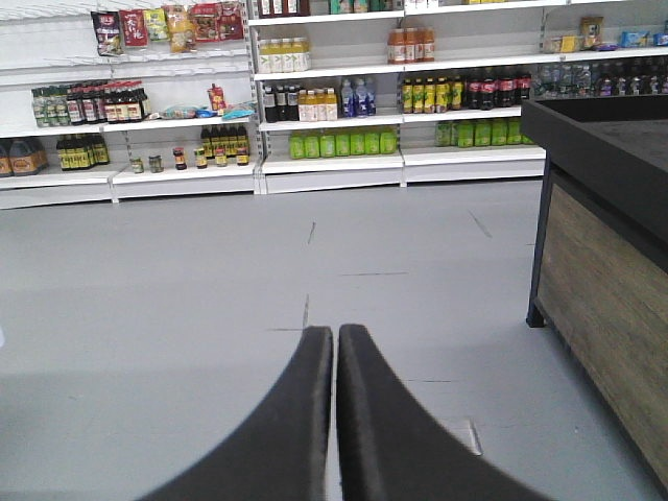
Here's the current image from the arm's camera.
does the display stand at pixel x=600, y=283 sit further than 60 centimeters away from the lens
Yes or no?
yes
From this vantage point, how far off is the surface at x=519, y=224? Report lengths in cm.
around 255.2 centimeters
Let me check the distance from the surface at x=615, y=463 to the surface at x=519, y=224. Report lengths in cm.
around 145.7 centimeters
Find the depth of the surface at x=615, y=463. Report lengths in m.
around 1.245 meters
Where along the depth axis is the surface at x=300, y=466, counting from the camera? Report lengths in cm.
around 6.5 centimeters
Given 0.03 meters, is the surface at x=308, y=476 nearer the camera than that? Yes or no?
no
